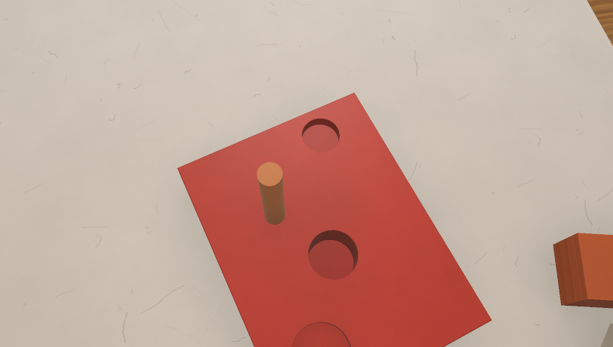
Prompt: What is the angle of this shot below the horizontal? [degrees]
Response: about 68 degrees

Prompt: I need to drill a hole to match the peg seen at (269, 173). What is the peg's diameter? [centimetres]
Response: about 1.2cm

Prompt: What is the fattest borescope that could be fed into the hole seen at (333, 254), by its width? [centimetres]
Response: about 2.9cm

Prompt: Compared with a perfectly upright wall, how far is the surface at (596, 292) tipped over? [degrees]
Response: about 90 degrees

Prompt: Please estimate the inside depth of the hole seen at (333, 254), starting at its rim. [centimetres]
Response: about 2.4cm

